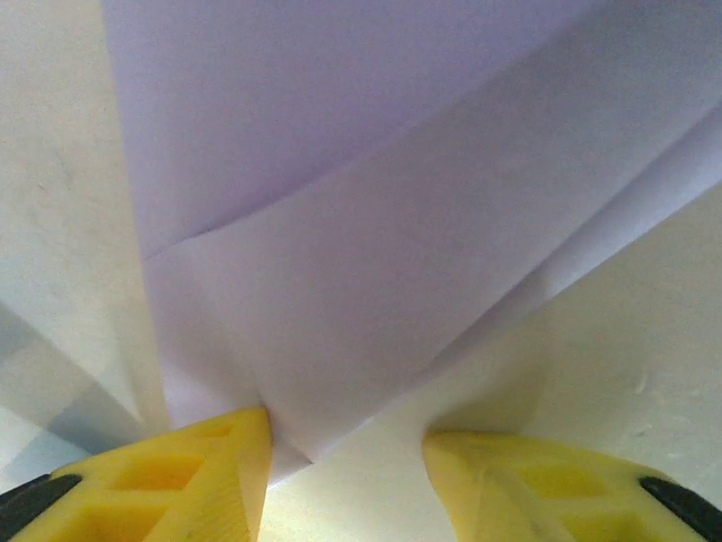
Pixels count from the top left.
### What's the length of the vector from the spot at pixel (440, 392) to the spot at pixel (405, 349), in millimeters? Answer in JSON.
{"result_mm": 10}

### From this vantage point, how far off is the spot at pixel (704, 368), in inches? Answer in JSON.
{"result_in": 2.2}

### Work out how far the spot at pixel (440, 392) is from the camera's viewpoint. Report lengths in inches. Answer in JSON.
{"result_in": 2.8}

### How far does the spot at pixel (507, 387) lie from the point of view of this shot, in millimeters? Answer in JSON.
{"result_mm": 68}

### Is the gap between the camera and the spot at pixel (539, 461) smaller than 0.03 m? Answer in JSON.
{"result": false}

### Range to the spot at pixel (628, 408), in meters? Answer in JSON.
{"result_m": 0.062}

